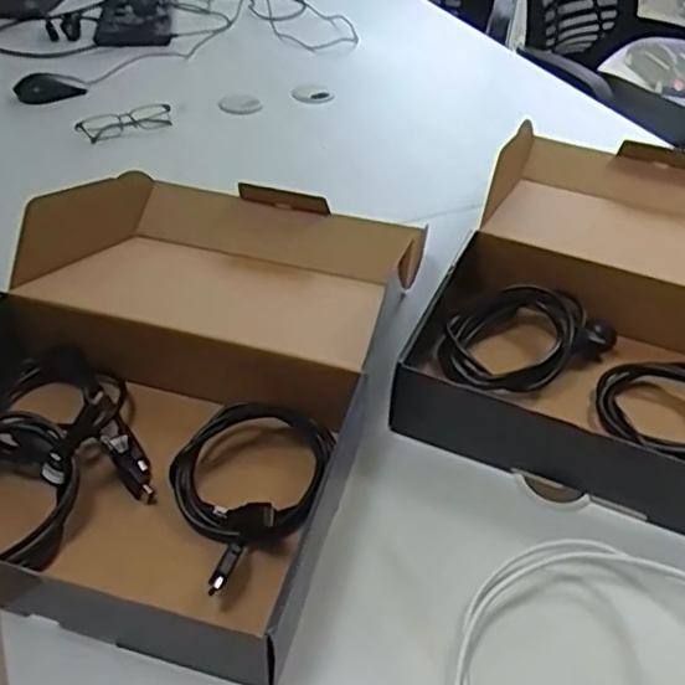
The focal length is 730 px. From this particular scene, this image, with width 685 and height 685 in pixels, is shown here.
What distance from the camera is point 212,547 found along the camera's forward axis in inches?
22.74

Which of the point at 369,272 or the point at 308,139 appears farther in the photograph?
the point at 308,139

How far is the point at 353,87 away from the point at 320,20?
262 millimetres

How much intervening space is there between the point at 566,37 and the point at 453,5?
1.036 feet

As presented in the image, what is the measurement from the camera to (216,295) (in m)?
0.83

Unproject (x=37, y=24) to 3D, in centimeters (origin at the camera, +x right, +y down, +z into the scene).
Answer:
(-55.4, -57.9, 133.6)

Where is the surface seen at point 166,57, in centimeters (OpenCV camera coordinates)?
(-29.6, -48.1, 123.9)

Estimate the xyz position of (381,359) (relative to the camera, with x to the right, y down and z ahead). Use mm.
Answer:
(37, 16, 688)

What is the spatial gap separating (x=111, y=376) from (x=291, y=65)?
2.325 feet

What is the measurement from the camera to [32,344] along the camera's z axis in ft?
2.09

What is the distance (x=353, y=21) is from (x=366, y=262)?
75.0 centimetres

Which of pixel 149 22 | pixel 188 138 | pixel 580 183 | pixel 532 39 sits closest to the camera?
pixel 580 183

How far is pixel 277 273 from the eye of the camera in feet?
2.77

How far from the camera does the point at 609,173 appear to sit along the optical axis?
93.0cm

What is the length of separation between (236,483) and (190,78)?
0.71 meters

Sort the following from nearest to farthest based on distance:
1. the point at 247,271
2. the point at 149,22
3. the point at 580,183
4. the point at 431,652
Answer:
the point at 431,652 → the point at 247,271 → the point at 580,183 → the point at 149,22

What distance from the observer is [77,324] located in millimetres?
632

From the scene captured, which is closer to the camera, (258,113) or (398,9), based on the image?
(258,113)

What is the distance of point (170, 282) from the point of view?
2.694 ft

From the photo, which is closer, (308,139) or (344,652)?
(344,652)

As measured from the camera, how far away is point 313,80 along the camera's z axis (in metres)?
1.17

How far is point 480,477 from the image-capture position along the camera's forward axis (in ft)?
2.04

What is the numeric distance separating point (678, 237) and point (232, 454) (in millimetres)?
564
